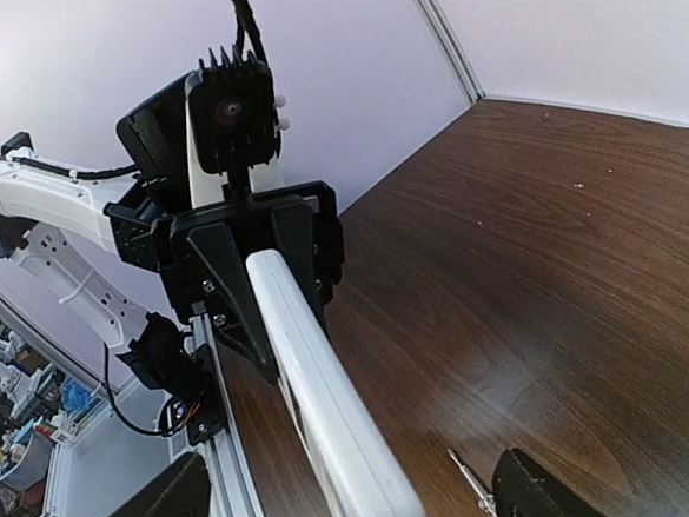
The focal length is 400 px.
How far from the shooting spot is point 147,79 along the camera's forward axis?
0.557 meters

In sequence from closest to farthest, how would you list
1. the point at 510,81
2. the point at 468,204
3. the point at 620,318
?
1. the point at 620,318
2. the point at 468,204
3. the point at 510,81

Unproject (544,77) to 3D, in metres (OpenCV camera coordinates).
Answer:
(0.351, -0.319, 0.592)

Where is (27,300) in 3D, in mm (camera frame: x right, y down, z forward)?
(-602, 78, 591)

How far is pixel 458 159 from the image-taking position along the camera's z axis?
2.077ft

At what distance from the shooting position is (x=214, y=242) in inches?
6.83

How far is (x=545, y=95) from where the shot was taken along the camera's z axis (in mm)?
620

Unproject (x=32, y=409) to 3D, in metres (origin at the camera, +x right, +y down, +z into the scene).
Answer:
(-1.056, 0.504, 0.996)

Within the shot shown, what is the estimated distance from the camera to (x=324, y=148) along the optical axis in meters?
0.722

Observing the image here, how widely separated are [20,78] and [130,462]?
2.166ft

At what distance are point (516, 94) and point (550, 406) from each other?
61.9 centimetres

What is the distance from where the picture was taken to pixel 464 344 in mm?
383

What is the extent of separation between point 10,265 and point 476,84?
1.004m

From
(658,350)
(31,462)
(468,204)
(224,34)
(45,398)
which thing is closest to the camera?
(658,350)

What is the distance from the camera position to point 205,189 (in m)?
0.201

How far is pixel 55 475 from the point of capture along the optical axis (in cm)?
63.3

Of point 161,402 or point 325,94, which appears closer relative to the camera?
point 161,402

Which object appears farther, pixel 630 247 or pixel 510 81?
pixel 510 81

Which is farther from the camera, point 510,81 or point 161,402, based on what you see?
point 510,81

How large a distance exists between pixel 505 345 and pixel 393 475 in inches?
12.06

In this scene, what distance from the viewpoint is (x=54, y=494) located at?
0.584m

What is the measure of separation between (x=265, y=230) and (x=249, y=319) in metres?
0.059
